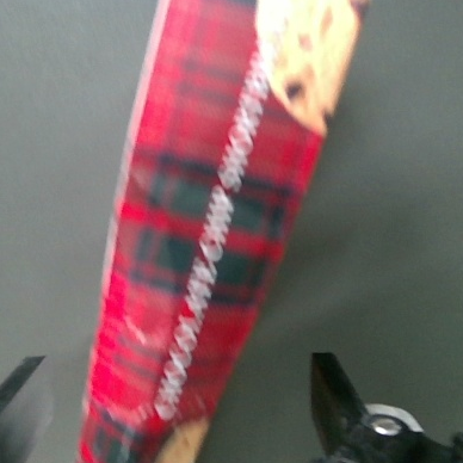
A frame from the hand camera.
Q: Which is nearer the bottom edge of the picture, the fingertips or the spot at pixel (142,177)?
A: the fingertips
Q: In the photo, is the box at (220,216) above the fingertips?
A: yes
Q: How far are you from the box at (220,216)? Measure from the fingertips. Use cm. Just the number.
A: 7.5
